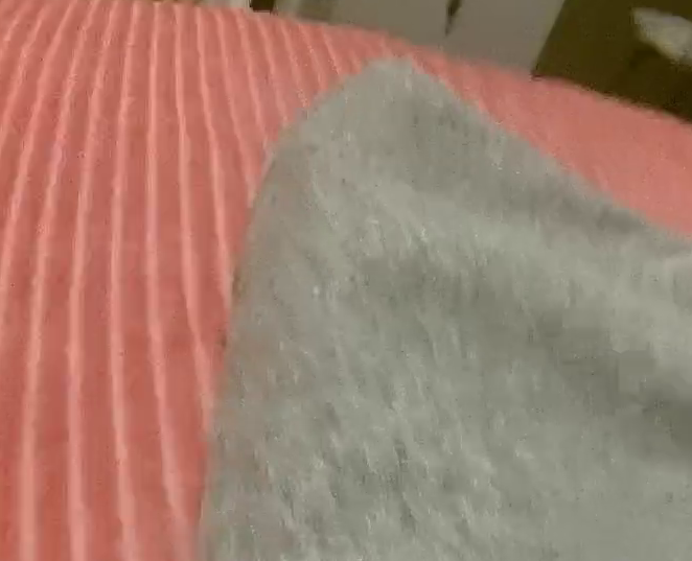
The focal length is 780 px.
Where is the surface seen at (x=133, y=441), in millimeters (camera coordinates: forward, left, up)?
(190, 54, -39)

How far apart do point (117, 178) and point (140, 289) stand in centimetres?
6.5

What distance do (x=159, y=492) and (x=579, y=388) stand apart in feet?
0.354

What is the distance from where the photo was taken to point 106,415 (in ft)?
0.636

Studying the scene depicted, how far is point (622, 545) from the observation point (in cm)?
16.2

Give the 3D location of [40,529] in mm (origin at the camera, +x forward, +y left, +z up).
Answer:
(163, 71, -53)

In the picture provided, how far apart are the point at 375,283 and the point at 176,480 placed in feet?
0.227

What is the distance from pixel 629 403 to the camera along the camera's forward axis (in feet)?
0.621

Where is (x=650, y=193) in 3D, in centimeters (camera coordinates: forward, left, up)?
(41.6, -16.8, 5.4)

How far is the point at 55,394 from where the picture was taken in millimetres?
195

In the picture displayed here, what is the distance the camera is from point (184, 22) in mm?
422

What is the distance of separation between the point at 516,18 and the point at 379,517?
135.7 centimetres

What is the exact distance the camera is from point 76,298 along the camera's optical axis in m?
0.226

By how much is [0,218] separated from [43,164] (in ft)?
0.125

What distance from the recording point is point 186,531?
0.568ft

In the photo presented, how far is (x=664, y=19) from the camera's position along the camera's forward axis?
1.397 meters

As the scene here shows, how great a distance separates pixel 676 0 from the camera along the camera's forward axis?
140.3 cm
